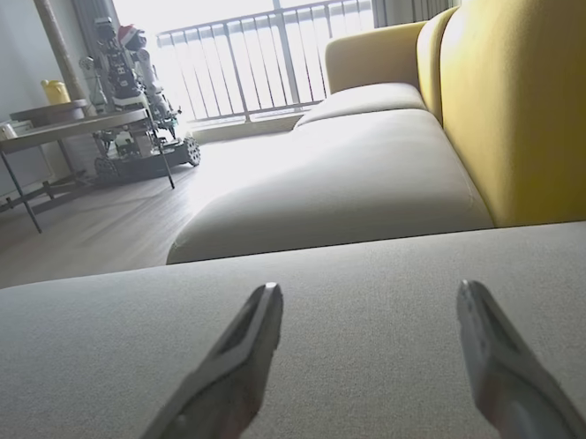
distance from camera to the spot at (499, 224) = 67.0 centimeters.
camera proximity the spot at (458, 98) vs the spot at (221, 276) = The spot at (221, 276).
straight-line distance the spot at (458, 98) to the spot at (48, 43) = 349.1 centimeters.
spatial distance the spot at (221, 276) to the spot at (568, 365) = 36.5 centimeters.
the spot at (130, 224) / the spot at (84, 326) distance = 183.9 centimeters.
